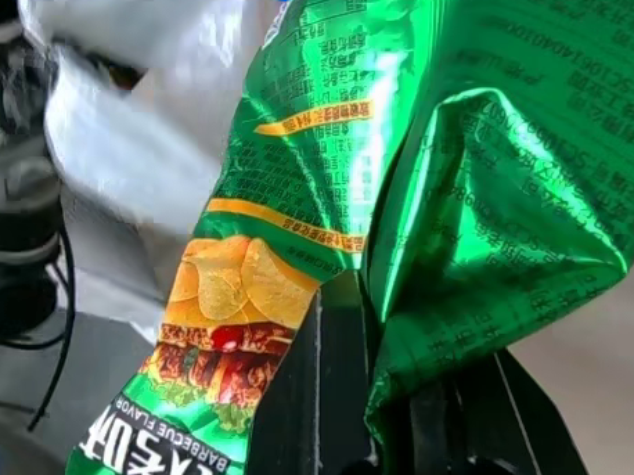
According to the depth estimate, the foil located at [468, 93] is 6.6 centimeters from the camera.
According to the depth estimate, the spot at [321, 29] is 12.0 centimeters from the camera.
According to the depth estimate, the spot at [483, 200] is 6.4 centimeters from the camera.
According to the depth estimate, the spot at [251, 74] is 14.0 centimeters from the camera.
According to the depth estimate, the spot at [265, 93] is 13.0 centimeters from the camera.
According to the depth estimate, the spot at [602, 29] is 6.7 centimeters from the camera.
